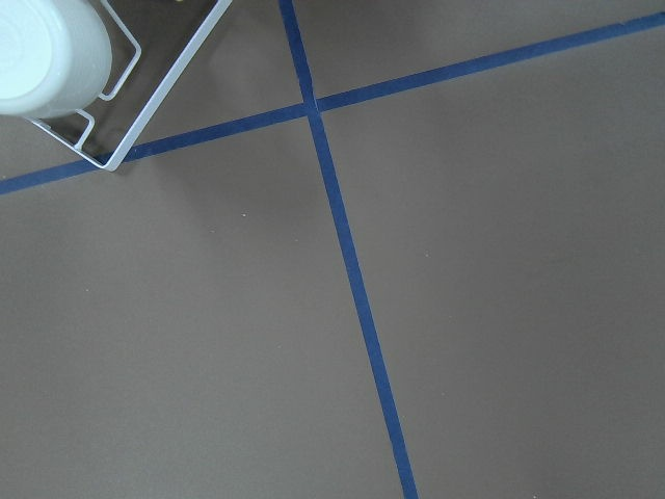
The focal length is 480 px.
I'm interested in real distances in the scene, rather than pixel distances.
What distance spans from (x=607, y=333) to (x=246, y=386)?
27.2cm

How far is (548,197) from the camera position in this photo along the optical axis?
0.36 meters

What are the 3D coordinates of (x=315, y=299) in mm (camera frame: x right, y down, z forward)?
(-13, 35, 359)

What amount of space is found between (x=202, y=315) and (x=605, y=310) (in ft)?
0.99

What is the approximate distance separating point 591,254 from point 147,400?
349 millimetres

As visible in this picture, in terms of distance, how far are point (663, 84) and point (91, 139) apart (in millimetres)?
421

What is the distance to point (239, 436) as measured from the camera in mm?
363

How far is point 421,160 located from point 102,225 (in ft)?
0.79

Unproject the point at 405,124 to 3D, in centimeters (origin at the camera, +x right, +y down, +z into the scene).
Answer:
(5.3, -9.4, 35.5)

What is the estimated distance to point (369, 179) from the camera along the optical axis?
1.170ft

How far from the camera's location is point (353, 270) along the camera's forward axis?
359 mm

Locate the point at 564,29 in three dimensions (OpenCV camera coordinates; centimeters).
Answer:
(17.0, -16.3, 35.3)

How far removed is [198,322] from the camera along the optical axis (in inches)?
14.16

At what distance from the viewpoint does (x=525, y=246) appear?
0.36 meters

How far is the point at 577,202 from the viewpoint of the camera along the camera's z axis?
0.36 m

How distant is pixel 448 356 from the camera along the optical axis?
36.1 cm

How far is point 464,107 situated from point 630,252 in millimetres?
163

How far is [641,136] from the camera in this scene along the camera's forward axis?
1.165 feet
